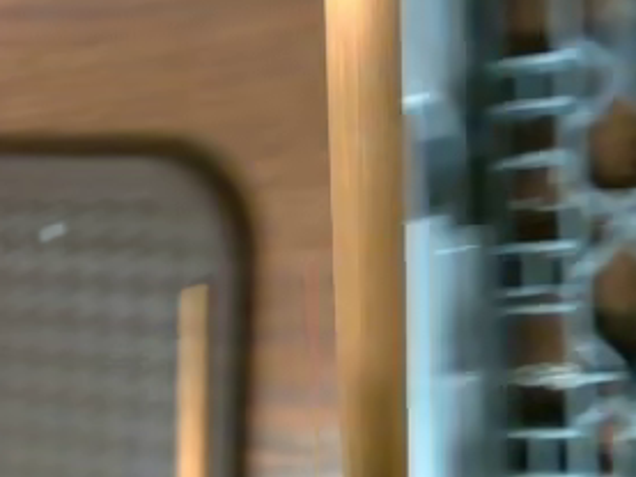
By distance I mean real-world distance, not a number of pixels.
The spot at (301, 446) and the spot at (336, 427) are 1.7 centimeters apart.
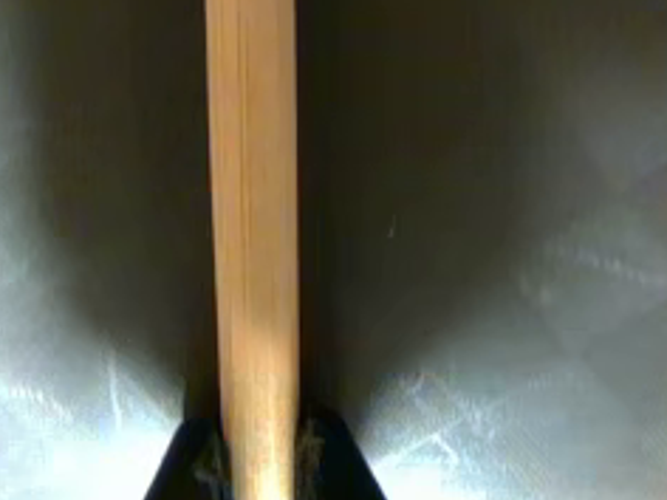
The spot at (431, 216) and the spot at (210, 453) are 3.0 centimeters apart.
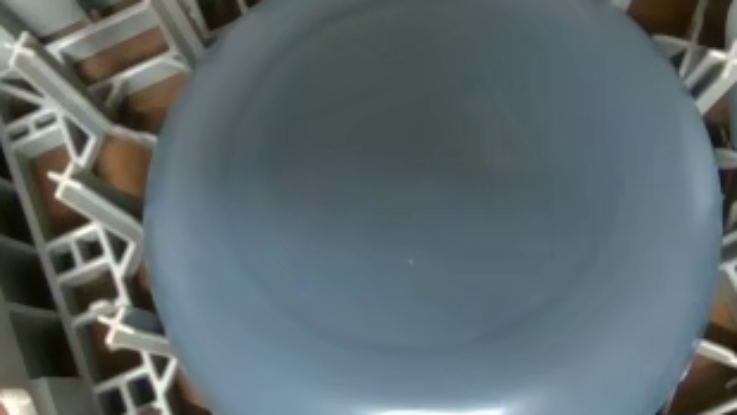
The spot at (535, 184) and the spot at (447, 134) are 3.0 centimeters apart.
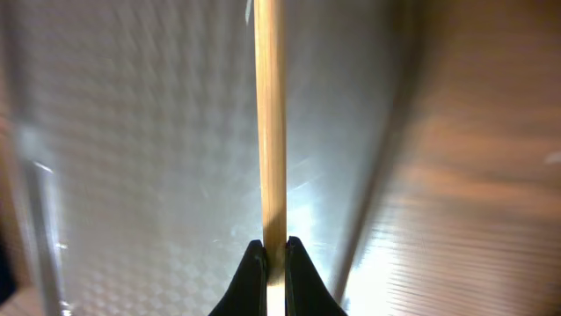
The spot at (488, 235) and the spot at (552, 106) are 7.3 centimeters apart.
